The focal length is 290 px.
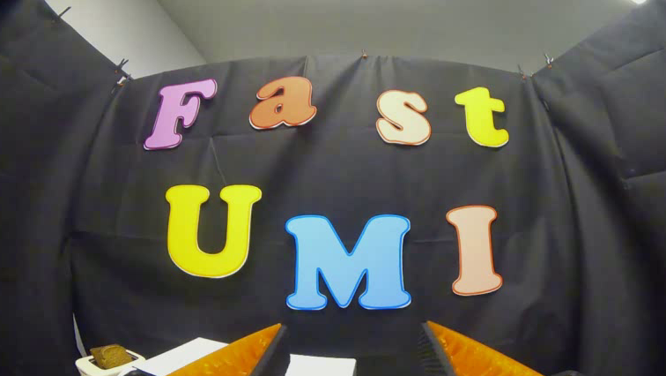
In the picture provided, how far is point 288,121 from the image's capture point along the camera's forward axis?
0.856 meters

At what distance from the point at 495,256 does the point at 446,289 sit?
0.612ft

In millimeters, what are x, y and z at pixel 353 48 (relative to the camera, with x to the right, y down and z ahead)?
(150, -1354, 2138)

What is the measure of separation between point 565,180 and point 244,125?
40.76 inches

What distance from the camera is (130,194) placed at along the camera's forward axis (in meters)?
0.802

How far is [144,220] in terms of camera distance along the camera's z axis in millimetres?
774

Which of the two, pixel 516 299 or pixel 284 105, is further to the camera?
pixel 284 105

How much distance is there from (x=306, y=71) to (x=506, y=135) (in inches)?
29.12

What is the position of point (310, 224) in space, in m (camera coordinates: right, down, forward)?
(-0.061, 0.112, 0.757)

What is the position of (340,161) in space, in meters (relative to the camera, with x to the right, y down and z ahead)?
(0.021, -0.088, 0.809)

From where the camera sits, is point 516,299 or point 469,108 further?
point 469,108

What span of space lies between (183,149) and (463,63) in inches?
42.79

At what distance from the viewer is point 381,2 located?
5.427 feet

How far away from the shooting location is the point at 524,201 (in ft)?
2.407

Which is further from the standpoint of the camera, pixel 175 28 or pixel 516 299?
pixel 175 28

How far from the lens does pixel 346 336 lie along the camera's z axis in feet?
2.171

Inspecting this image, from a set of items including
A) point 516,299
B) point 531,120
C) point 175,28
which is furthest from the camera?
point 175,28

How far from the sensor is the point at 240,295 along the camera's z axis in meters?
0.706

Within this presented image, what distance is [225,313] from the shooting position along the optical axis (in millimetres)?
691

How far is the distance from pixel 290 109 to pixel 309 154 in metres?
0.191

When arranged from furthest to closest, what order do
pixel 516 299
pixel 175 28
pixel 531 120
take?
pixel 175 28 → pixel 531 120 → pixel 516 299

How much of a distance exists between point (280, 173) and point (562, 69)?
107.1 cm

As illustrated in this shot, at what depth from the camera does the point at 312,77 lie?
92.0cm
